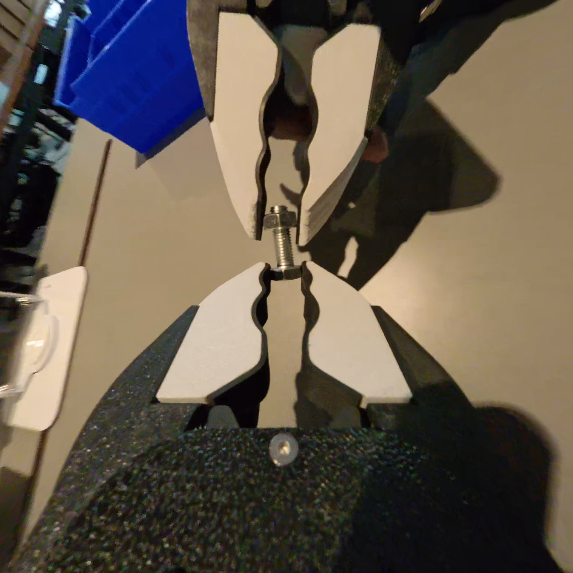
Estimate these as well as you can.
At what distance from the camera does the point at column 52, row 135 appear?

330.0 centimeters

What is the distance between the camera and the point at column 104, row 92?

28.8 centimeters

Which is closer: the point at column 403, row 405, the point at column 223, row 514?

The point at column 223, row 514

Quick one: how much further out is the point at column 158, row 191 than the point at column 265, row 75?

23.1 centimeters

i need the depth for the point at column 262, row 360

7.3 centimeters

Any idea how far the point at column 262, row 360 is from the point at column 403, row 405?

4.0 centimeters

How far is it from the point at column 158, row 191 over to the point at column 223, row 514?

37.8 centimeters

